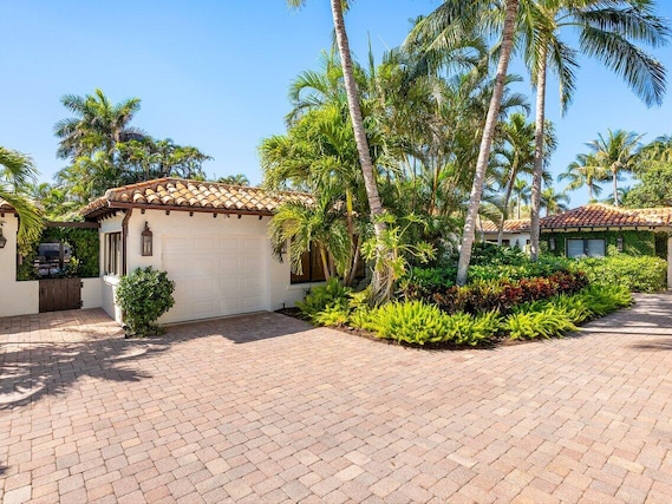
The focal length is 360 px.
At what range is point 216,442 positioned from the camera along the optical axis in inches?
162

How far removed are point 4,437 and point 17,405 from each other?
101 cm

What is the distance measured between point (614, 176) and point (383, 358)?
38.3m

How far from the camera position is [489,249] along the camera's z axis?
39.0 ft

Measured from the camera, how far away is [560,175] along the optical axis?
131 feet

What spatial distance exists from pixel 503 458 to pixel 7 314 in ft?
46.1

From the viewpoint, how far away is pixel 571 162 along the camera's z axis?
38.2 m

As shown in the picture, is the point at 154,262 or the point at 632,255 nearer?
the point at 154,262

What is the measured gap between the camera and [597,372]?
6088 millimetres

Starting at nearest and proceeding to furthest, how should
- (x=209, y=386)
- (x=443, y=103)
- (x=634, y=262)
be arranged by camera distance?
(x=209, y=386) < (x=443, y=103) < (x=634, y=262)

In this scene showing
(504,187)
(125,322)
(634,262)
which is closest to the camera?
(125,322)

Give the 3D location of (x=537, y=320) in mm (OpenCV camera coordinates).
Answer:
(4801, 1629, 8446)

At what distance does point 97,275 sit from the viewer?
1306 centimetres

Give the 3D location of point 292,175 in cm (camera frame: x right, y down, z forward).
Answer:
(-114, -203, 967)

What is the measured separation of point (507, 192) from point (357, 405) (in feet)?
46.7

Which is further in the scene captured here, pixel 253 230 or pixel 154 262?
pixel 253 230

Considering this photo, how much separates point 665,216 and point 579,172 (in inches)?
943

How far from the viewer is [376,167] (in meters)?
9.66

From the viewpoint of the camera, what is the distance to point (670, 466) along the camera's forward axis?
3451mm

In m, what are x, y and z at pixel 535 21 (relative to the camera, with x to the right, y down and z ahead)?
(5.89, -6.79, 10.49)

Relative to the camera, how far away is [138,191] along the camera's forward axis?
904 cm

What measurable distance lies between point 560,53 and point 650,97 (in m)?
3.39
